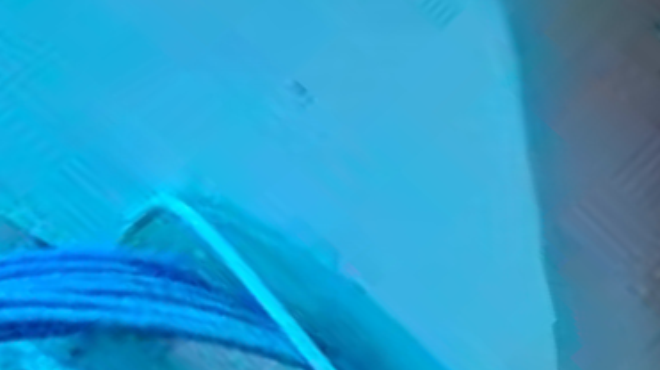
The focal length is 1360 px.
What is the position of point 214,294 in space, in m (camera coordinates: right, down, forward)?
(-0.054, 0.051, 0.645)

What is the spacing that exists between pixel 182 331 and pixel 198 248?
0.131 ft

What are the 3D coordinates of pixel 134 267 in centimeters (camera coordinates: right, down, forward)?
(-9.2, 3.9, 64.7)

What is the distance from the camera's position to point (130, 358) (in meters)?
0.651

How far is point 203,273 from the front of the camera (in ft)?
2.127

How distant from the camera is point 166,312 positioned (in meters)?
0.644

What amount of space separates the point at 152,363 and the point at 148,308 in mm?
28

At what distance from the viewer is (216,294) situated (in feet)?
2.117

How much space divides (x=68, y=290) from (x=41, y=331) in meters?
0.022

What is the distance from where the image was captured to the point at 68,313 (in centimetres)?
63.9

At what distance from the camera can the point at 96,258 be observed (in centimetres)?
65.0

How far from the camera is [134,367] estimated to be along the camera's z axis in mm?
653

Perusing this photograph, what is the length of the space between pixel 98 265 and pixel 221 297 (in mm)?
59

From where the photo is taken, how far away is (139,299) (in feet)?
2.105

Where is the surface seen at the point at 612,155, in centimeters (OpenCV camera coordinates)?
(7.6, -0.8, 36.5)

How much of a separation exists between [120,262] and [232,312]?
0.058 m

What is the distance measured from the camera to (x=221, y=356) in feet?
2.099
